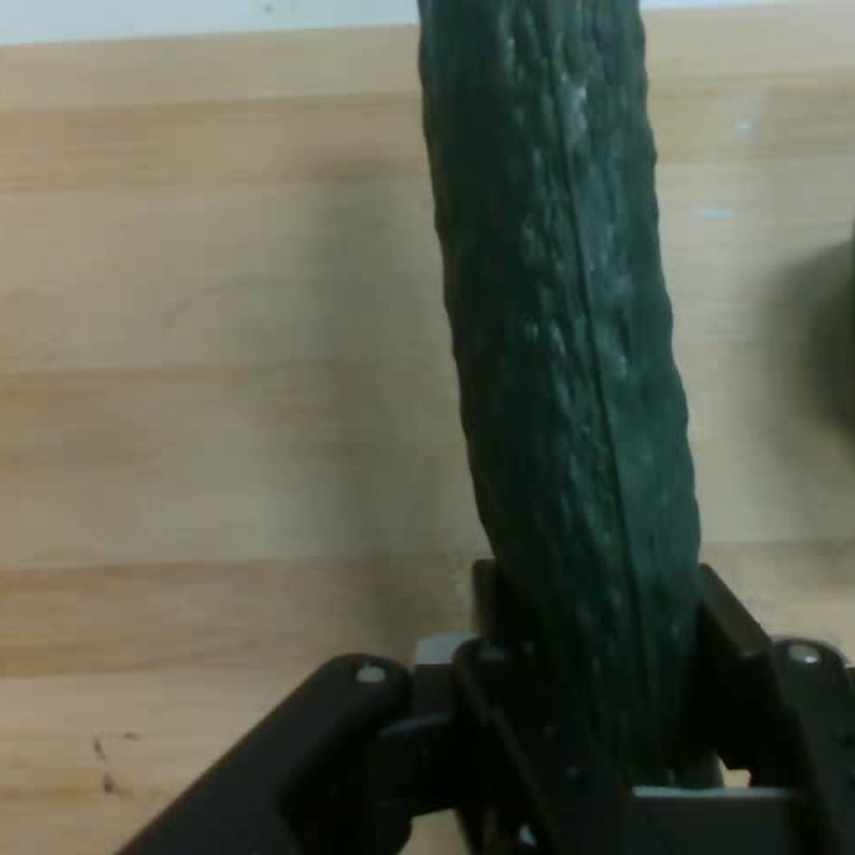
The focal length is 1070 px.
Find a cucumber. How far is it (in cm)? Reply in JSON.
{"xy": [535, 84], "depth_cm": 14.3}
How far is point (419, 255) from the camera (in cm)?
26.7
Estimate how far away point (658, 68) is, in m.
0.28
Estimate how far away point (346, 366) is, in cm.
26.1
